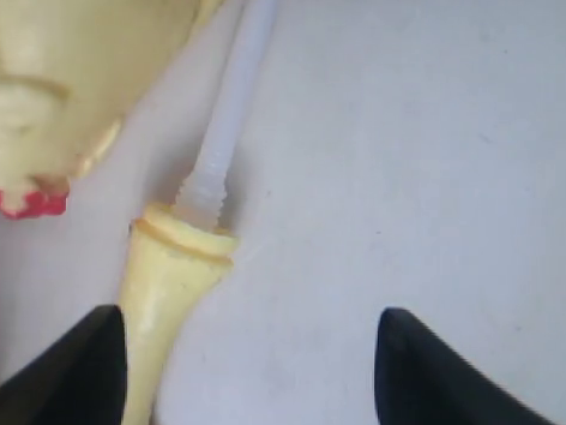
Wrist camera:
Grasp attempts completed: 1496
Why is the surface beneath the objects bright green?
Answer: The surface is not green; it is a pale whitish grey.
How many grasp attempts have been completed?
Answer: 1496 grasp attempts
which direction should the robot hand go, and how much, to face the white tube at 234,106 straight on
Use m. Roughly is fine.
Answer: 0.01 meters left, 0.02 meters up
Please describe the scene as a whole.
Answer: A pale, largely empty surface fills most of the view, with dark gripper fingers entering at the bottom. On the left, a tapered yellow piece is joined to a translucent tube that runs up to the top edge. Part of a bigger yellow object with a small red area occupies the upper left.
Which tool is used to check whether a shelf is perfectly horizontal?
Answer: A spirit level
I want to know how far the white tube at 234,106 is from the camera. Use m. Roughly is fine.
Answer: 0.25 meters
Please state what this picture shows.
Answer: The picture shows a pale yellow, tapered object with a translucent whitish tube extending from its wide end, beside part of a larger yellow object on a pale surface.
